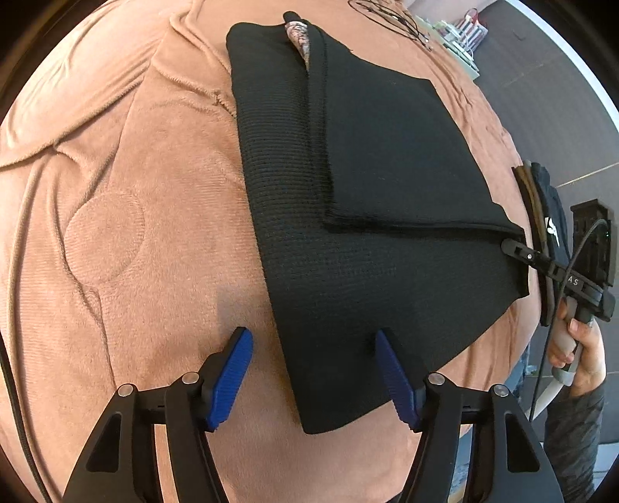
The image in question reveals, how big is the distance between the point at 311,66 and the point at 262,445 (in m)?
0.26

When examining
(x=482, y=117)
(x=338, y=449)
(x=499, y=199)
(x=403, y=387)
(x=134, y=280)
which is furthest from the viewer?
(x=482, y=117)

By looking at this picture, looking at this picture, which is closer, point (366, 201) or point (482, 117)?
point (366, 201)

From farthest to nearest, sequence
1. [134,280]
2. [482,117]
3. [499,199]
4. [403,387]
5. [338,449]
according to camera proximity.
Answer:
1. [482,117]
2. [499,199]
3. [338,449]
4. [134,280]
5. [403,387]

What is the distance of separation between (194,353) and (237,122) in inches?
5.20

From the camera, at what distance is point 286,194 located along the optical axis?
0.380 ft

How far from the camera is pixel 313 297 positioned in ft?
0.38

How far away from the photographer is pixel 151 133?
107 mm

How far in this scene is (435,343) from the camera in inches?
5.39

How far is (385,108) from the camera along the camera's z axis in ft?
0.53

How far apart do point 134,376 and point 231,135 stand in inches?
5.86

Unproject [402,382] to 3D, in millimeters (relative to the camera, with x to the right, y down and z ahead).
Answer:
(34, 42, 75)

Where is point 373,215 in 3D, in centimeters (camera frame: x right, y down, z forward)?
(3.5, -2.8, 12.6)

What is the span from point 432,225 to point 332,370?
0.368ft

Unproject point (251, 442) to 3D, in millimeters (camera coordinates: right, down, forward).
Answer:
(-31, 94, 99)

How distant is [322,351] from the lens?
0.11m

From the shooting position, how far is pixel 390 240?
5.31 inches

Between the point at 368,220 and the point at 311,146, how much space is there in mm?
53

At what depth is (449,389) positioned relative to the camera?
0.06 metres

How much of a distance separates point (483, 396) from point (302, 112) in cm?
17.4

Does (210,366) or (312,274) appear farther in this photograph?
(312,274)

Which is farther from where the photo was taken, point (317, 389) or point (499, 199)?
point (499, 199)

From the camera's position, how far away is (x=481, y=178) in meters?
0.22
